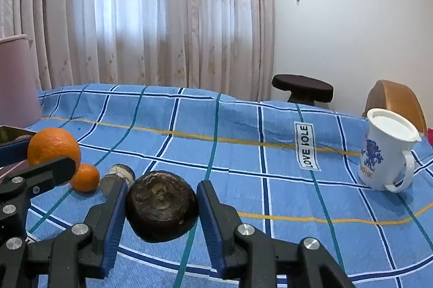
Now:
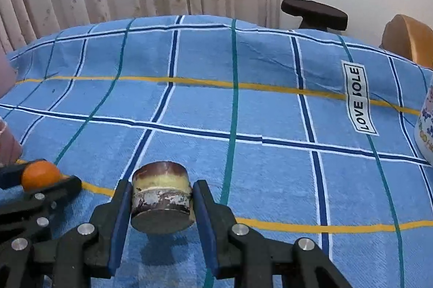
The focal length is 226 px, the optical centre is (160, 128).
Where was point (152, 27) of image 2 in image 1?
[160, 94]
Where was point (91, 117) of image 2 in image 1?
[112, 150]
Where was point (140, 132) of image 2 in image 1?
[148, 161]
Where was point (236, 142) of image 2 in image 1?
[211, 171]
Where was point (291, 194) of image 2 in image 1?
[245, 198]
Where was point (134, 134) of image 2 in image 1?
[144, 162]
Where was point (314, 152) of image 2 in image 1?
[264, 178]
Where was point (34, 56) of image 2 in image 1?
[61, 99]
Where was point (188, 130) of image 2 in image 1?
[180, 163]
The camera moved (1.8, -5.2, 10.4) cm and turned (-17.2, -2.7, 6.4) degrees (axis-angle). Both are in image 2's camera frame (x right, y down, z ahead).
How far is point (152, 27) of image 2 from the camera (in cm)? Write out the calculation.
Match in image 1: (160, 94)
Lens distortion: too large to triangulate
Depth ≈ 29.6 cm
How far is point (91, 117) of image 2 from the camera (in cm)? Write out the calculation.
Match in image 1: (112, 150)
Lens distortion: small
Corrected for the turn = (112, 150) rotated by (17.2, 2.7, -6.4) degrees = (121, 86)
Parallax in y = 86 - 117 = -31 px
Pixels from centre = 86 - 128 = -42 px
Depth = (focal length × move down - pixels from centre × move ahead) / parallax = (226 × (-5.2) - (-42) × 10.4) / (-31) = (-1175.2 - (-436.8)) / (-31) = -738.4 / (-31) = 23.8 cm
